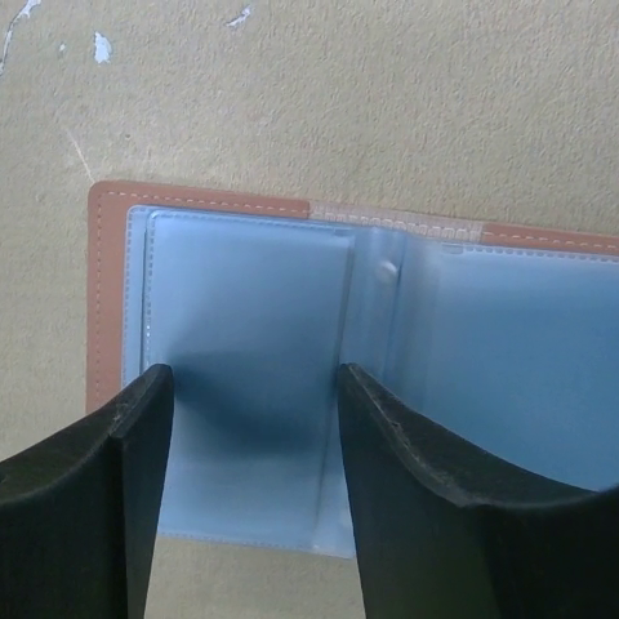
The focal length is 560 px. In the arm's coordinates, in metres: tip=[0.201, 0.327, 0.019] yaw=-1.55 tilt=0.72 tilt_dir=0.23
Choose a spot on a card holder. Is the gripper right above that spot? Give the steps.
Card holder: at (537, 344)
Going straight down, the gripper lands at: (258, 370)
Gap right in the picture ≈ 0.071 m
Gap up in the picture ≈ 0.010 m
Picture right, in the arm's axes = (cos(yaw), sin(yaw)) = (cos(-1.55), sin(-1.55)) = (0.021, -1.000)
Picture up, in the arm's axes = (-sin(yaw), cos(yaw)) = (1.000, 0.021)
Move = gap right × picture right + gap up × picture up = 0.071 × (0.021, -1.000) + 0.010 × (1.000, 0.021) = (0.011, -0.071) m
New position = tip + move = (0.201, 0.327) + (0.011, -0.071) = (0.212, 0.256) m
Length of the move = √(0.011² + (-0.071)²) = 0.072 m
Lined up (within 0.02 m)? 0.072 ≥ 0.02, so no
